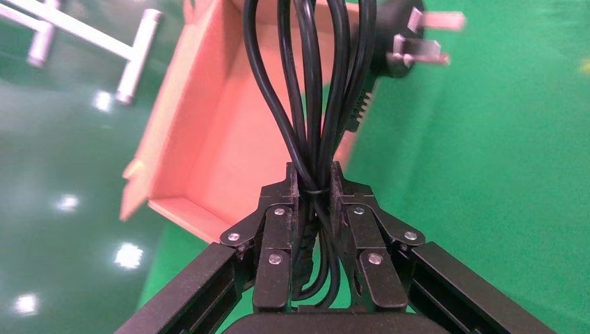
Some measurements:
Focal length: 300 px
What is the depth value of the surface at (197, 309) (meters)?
0.087 meters

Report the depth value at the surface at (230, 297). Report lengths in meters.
0.101 meters

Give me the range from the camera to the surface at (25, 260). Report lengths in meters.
0.512 meters

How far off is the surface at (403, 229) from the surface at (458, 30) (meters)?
0.248 meters

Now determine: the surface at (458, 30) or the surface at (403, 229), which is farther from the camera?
The surface at (458, 30)

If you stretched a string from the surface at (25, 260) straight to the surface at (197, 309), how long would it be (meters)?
0.618 meters

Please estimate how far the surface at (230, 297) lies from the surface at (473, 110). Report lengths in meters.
0.262 meters

